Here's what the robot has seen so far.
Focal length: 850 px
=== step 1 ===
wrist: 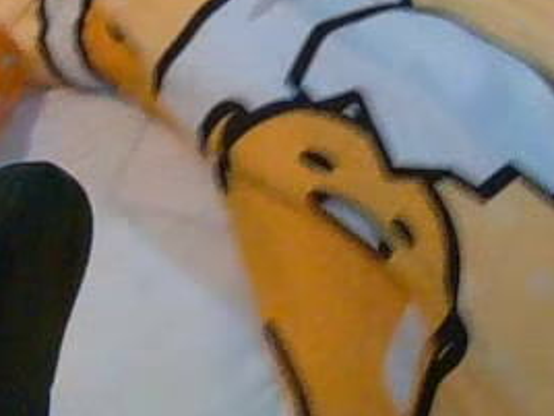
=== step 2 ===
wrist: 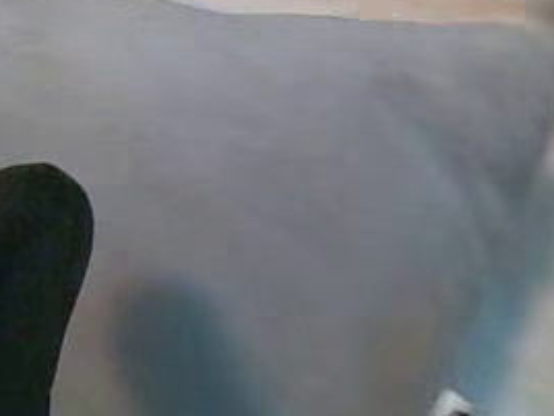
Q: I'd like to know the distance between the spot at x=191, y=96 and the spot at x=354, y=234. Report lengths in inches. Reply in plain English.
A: 1.7 inches or so.
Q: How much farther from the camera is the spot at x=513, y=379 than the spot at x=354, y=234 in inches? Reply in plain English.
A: The spot at x=513, y=379 is 4.1 inches farther back.
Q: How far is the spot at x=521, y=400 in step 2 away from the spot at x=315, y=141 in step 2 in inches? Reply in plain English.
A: approx 5.5 inches
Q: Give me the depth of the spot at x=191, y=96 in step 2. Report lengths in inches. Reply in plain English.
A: Roughly 6.7 inches from the viewpoint.
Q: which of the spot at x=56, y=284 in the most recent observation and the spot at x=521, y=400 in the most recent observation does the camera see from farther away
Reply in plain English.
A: That would be the spot at x=521, y=400 in the most recent observation.
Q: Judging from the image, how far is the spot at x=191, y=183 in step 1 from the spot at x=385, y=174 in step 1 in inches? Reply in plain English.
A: Roughly 3.7 inches in a straight line.
